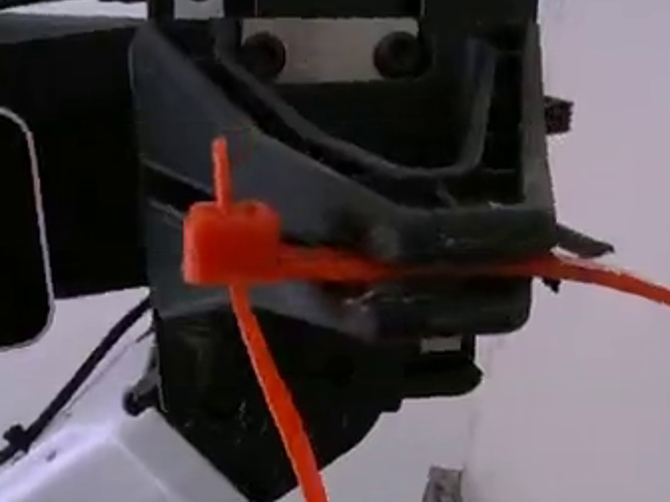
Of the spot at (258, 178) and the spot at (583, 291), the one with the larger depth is the spot at (583, 291).
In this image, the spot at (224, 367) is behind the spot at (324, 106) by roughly 2.3 centimeters.
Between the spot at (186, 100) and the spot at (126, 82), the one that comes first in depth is the spot at (186, 100).
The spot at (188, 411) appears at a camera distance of 14.8 centimeters.
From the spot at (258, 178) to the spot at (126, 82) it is 7.2 centimeters.
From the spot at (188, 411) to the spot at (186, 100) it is 6.4 centimeters.
